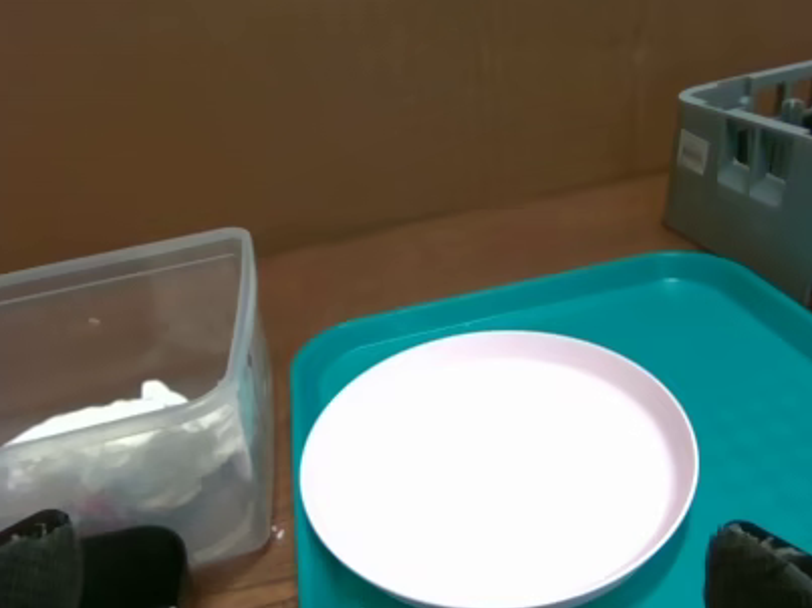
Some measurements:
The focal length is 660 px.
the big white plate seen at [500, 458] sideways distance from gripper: 0.053 m right.
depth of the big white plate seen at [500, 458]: 0.331 m.
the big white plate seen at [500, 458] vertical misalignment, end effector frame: 0.138 m down.
